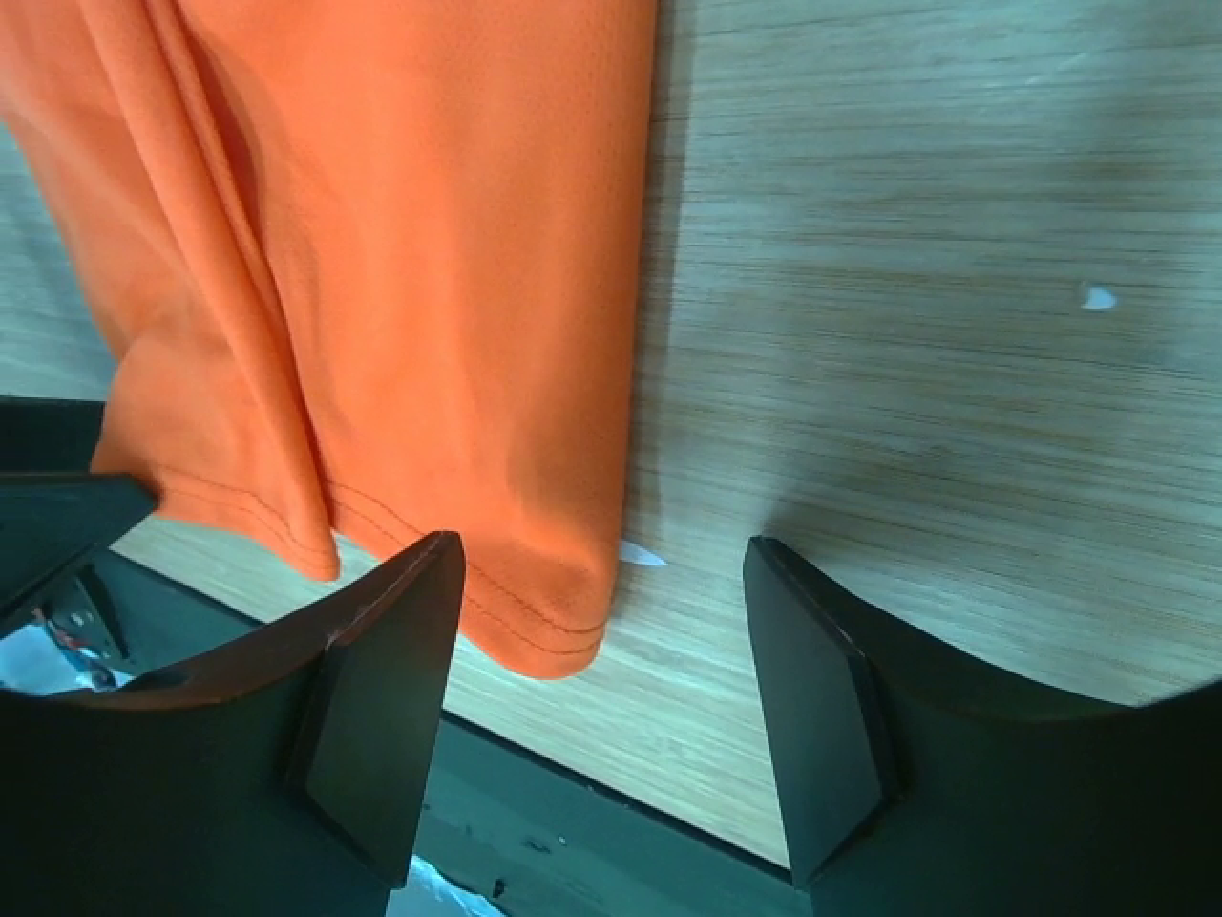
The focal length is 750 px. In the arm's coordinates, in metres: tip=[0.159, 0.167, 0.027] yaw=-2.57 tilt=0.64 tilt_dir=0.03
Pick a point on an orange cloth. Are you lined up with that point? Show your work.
Orange cloth: pixel (350, 220)
Where the gripper would land if it went straight down: (623, 525)
Error right in the picture ≈ -0.069 m
Error up in the picture ≈ 0.054 m
Picture right, in the arm's axes = (cos(yaw), sin(yaw)) = (cos(-2.57), sin(-2.57)) = (-0.841, -0.541)
Picture up, in the arm's axes = (-sin(yaw), cos(yaw)) = (0.541, -0.841)
Move = error right × picture right + error up × picture up = -0.069 × (-0.841, -0.541) + 0.054 × (0.541, -0.841) = (0.087, -0.008) m
Target = tip + move = (0.159, 0.167) + (0.087, -0.008) = (0.246, 0.159) m
Distance to move = √(0.087² + (-0.008)²) = 0.087 m
Lined up (within 0.02 m)? 0.087 ≥ 0.02, so no
